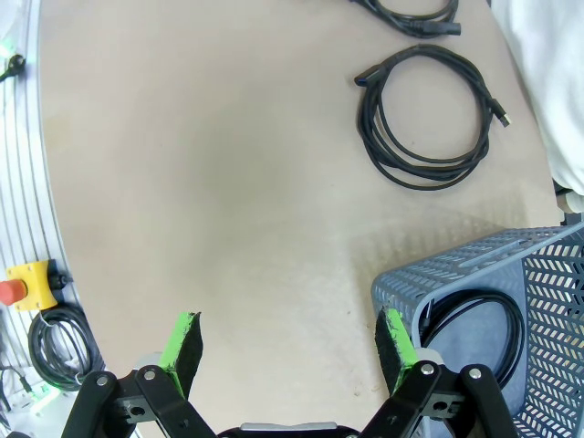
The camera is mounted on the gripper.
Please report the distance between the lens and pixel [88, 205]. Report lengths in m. 0.304
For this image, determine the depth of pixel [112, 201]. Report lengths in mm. 306
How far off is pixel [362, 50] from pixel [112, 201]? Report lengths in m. 0.309
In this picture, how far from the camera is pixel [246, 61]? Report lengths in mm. 310
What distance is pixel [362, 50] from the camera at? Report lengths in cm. 31.8
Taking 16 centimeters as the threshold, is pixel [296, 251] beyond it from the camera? Yes
